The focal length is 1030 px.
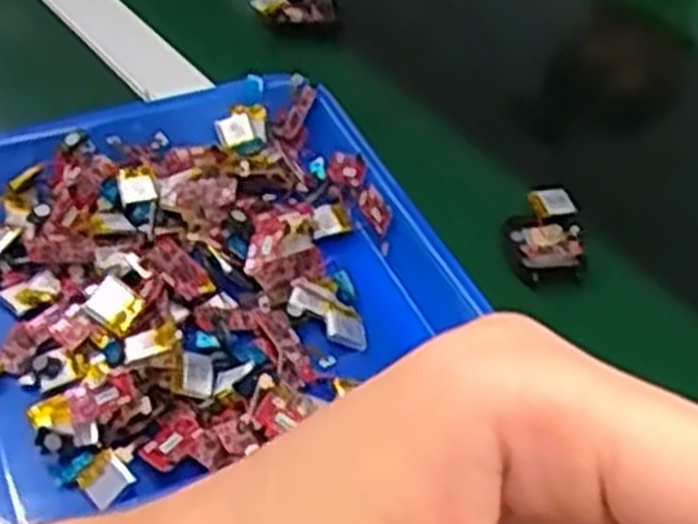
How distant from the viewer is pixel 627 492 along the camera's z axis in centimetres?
12.3

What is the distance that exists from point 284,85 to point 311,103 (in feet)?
0.073

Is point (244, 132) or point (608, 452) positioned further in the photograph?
point (244, 132)

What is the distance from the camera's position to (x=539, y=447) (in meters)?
0.124

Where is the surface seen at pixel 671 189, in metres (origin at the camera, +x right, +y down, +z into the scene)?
(0.491, -0.111, 1.541)

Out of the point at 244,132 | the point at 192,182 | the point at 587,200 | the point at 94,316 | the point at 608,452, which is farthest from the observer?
the point at 587,200

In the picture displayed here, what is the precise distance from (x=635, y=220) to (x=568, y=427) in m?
1.494

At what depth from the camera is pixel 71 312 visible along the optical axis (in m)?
0.443

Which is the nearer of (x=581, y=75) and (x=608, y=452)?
(x=608, y=452)

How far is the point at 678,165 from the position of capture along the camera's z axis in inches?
60.06

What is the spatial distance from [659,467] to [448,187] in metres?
0.691

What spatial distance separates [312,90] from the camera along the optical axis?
56.1 cm

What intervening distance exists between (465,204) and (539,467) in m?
0.706

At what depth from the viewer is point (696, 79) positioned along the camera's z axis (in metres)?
1.459

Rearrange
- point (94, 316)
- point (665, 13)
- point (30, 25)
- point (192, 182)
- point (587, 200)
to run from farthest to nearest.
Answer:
point (587, 200) > point (665, 13) > point (30, 25) > point (192, 182) > point (94, 316)

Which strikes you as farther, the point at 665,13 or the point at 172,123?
the point at 665,13

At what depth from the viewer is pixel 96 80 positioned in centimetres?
84.2

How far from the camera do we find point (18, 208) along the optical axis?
50.9 cm

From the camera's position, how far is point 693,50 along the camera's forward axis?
56.43 inches

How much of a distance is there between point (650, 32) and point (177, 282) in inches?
44.22

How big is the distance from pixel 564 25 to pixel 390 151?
28.36 inches

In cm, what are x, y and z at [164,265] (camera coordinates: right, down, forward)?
(-8.0, 0.2, 45.4)

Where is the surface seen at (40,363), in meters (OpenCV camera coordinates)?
(-0.130, 0.043, 0.438)
